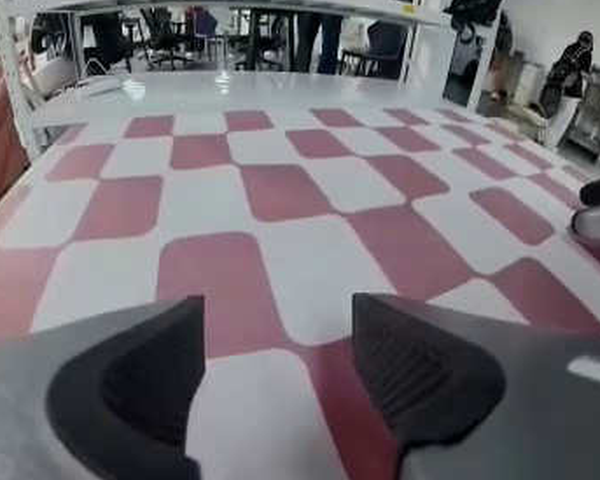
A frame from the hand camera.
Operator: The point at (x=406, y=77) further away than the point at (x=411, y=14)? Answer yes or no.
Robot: yes
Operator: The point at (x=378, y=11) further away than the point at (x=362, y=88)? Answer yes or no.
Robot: no
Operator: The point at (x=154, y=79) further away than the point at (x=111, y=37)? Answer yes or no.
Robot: no
